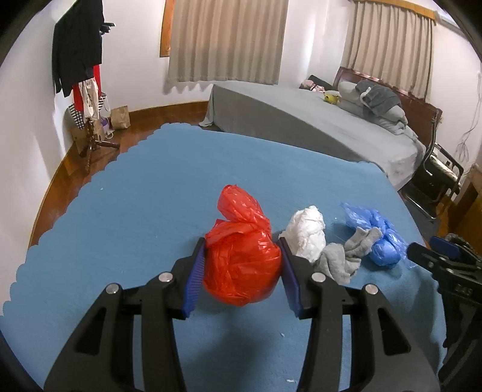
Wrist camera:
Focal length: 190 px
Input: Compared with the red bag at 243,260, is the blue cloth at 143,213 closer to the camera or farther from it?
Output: farther
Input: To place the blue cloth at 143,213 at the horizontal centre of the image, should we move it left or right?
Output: right
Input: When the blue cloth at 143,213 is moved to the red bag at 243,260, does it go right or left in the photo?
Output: right
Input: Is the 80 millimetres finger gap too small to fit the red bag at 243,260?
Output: nope
